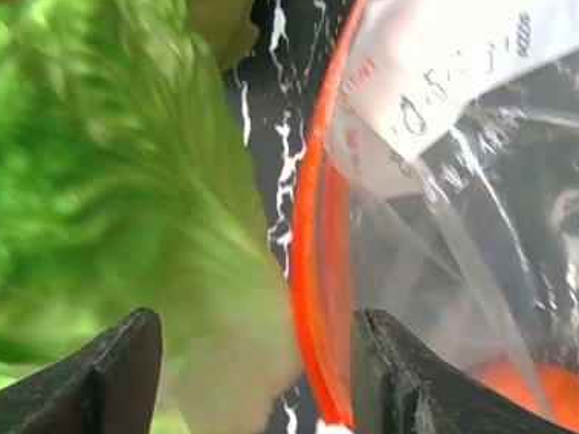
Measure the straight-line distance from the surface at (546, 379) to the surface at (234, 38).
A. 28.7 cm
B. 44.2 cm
A.

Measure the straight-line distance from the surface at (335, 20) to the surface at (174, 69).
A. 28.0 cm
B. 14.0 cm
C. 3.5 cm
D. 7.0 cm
A.

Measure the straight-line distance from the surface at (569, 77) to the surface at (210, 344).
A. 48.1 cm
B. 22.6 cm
B.

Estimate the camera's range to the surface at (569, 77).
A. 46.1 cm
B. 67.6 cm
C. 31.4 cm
C.

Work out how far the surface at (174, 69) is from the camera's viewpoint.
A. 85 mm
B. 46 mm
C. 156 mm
C.

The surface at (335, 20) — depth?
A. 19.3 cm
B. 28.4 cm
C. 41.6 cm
C.

